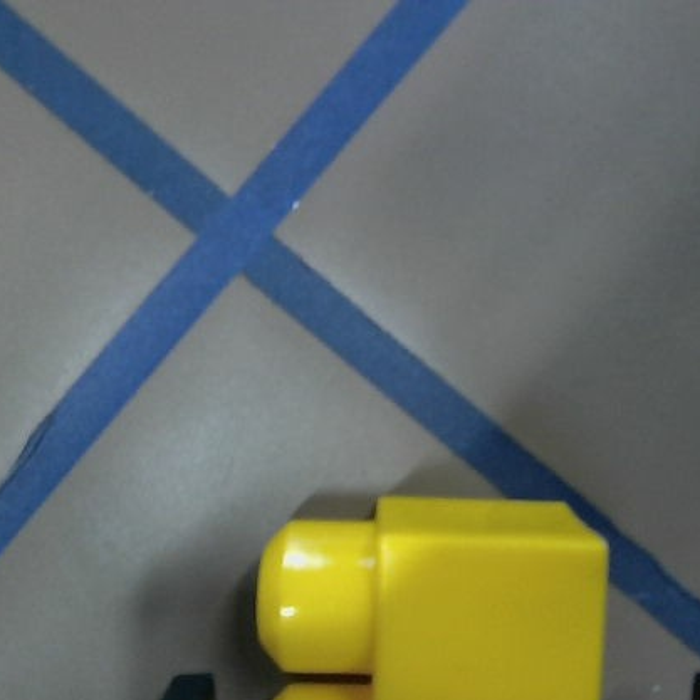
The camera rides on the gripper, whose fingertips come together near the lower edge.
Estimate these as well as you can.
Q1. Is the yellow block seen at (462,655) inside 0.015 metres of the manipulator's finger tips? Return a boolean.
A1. false

